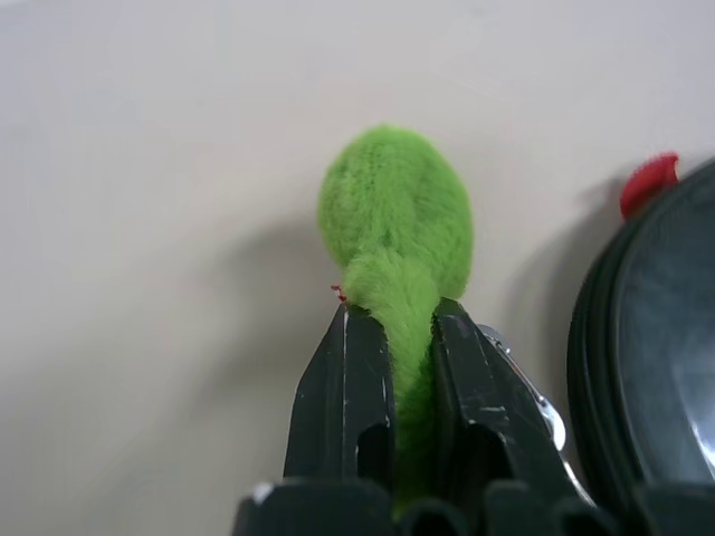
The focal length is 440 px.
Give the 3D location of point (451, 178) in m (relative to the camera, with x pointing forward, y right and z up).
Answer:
(0.102, 0.022, 0.021)

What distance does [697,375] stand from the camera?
4.46 inches

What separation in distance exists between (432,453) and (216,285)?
0.082 metres

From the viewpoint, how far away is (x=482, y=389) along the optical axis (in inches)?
2.56

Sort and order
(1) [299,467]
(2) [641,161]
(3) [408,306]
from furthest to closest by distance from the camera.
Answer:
(2) [641,161]
(3) [408,306]
(1) [299,467]

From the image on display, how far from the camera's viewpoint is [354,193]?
0.094m

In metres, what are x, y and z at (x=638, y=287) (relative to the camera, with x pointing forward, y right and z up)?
(0.120, 0.077, -0.005)

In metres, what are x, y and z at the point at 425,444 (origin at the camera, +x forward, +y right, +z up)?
(0.070, 0.011, -0.028)

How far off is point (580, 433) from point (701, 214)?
2.99 inches

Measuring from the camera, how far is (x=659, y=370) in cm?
11.2

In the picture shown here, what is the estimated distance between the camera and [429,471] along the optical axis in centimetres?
6.9

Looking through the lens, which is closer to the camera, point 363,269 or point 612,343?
point 363,269

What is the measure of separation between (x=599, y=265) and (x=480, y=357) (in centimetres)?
8.3

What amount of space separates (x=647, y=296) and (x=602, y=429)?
0.039m

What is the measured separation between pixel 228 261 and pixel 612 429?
4.43 inches

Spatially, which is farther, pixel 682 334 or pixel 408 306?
pixel 682 334

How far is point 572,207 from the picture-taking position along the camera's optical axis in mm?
144

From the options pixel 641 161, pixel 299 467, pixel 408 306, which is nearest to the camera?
pixel 299 467

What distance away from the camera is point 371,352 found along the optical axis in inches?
2.76

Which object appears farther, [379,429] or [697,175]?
[697,175]

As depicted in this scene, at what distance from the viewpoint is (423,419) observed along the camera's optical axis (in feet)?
0.230

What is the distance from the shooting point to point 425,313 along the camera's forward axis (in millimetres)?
80

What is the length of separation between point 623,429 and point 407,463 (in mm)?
70
